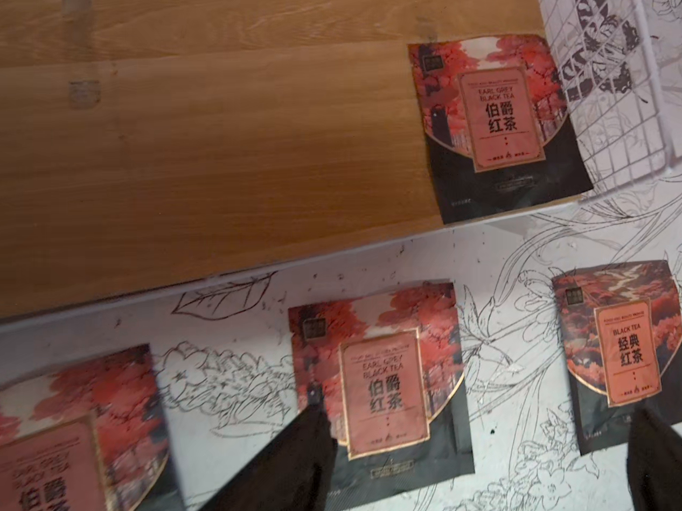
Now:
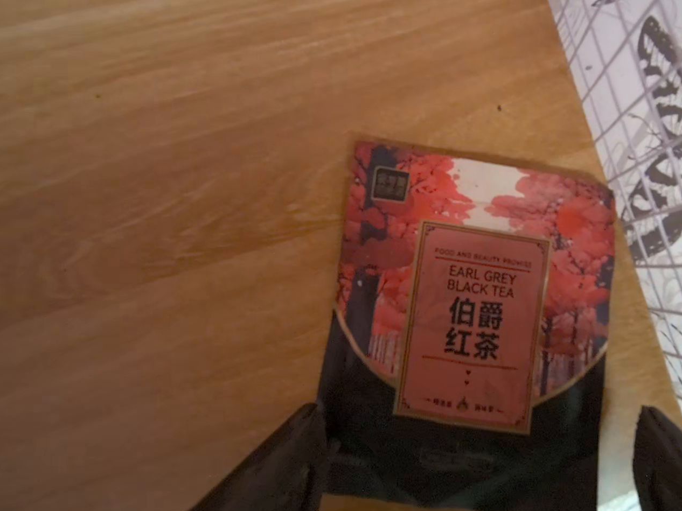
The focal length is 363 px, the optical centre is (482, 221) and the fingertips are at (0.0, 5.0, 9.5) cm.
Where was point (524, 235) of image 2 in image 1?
[509, 66]
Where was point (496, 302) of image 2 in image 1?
[507, 101]
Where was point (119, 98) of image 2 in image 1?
out of view
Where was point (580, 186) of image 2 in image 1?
[528, 37]
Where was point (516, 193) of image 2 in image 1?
[498, 49]
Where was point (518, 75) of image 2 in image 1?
out of view
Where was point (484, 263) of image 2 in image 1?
[494, 84]
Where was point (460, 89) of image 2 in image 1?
out of view
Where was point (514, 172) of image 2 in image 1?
[493, 39]
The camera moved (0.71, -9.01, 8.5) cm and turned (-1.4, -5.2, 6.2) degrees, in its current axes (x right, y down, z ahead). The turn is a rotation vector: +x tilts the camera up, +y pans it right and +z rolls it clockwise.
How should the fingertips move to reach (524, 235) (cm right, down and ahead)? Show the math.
Match in image 1: (509, 66)
Lens distortion: small, but non-square pixels can throw off triangulation
Depth by eye: about 10.4 cm
Right of the camera = (x - centre x) * depth / focal length = (524 - 482) * 10.4 / 363 = 1.2 cm
Down from the camera = (y - centre y) * depth / focal length = (235 - 221) * 10.4 / 363 = 0.4 cm
From the fingertips = (right, down, depth) - fingertips = (1.2, 0.4, 10.4) - (0.0, 5.0, 9.5) = (1.2, -4.6, 0.9) cm
Between the fingers? no
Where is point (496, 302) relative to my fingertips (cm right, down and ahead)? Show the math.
Match in image 1: (507, 101)
Lens distortion: small, but non-square pixels can throw off triangulation
Depth by eye: about 10.0 cm
Right of the camera = (x - centre x) * depth / focal length = (496 - 482) * 10.0 / 363 = 0.4 cm
Down from the camera = (y - centre y) * depth / focal length = (302 - 221) * 10.0 / 363 = 2.2 cm
From the fingertips = (right, down, depth) - fingertips = (0.4, 2.2, 10.0) - (0.0, 5.0, 9.5) = (0.4, -2.8, 0.5) cm
Between the fingers? no
